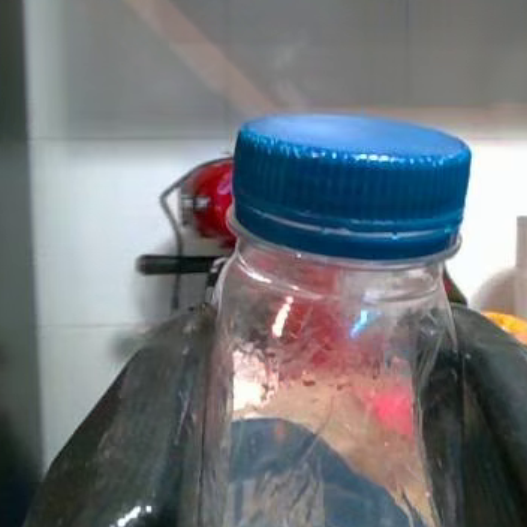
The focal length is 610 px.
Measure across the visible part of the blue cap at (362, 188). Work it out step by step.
Real span ~ 3.0 cm
Endpoints: (233, 173), (464, 201)
Span in pixels = sqrt((464 - 233)**2 + (201 - 173)**2) = 233 px
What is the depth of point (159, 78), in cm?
88.0
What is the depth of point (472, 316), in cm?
9.3
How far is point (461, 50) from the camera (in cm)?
93.7
